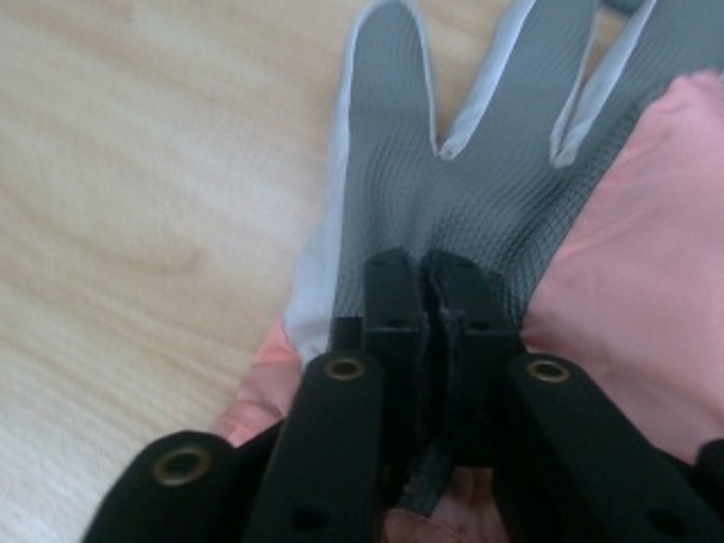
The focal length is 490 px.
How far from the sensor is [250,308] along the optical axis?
0.419ft

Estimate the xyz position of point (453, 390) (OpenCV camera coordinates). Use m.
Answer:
(0.015, 0.019, 0.078)

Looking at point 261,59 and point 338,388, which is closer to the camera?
point 338,388

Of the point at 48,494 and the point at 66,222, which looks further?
the point at 66,222

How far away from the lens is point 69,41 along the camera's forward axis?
160mm

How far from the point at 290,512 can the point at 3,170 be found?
0.147 meters

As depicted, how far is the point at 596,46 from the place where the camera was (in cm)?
15.5

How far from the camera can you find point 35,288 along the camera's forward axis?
5.15 inches

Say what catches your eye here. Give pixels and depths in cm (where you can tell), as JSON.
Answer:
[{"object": "grey-palmed glove", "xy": [478, 145], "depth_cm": 13.3}, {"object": "pink glove", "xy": [648, 281]}]

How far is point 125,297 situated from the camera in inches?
5.11

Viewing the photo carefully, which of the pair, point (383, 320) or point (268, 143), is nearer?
point (383, 320)

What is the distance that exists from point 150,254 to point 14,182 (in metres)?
0.049

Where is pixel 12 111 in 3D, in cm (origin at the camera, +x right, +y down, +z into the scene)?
(-10.7, -4.9, 15.1)

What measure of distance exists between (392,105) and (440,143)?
0.71 inches

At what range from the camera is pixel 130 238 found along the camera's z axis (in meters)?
0.136

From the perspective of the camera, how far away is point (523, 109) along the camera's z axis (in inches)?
5.42

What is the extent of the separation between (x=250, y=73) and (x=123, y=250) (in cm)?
6.7

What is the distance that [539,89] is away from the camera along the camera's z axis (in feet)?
0.459
